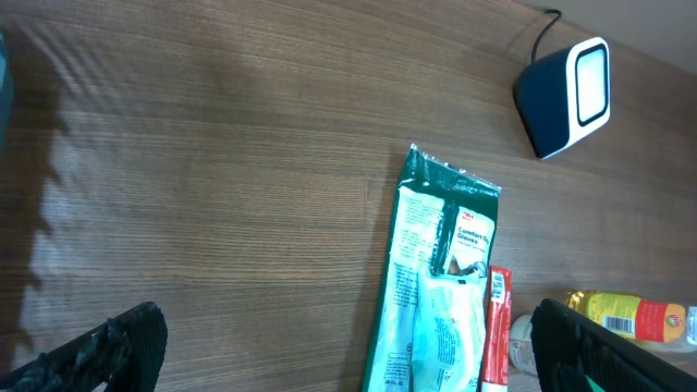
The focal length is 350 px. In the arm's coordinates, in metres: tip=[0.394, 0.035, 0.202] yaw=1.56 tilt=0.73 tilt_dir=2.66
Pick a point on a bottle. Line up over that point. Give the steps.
Bottle: pixel (655, 322)
Spot straight below the gripper: (246, 280)
Offset right in the image ≈ 0.400 m
Offset up in the image ≈ -0.043 m
Image right, in the arm's axes = (cos(yaw), sin(yaw)) = (cos(1.56), sin(1.56)) = (0.011, 1.000)
Image up, in the arm's axes = (-sin(yaw), cos(yaw)) = (-1.000, 0.011)
Move = offset right × image right + offset up × image up = 0.400 × (0.011, 1.000) + (-0.043) × (-1.000, 0.011) = (0.047, 0.400) m
New position = tip + move = (0.394, 0.035) + (0.047, 0.400) = (0.441, 0.435) m
Length of the move = √(0.047² + 0.400²) = 0.403 m
Lined up before moving (within 0.02 m)? 0.403 ≥ 0.02, so no
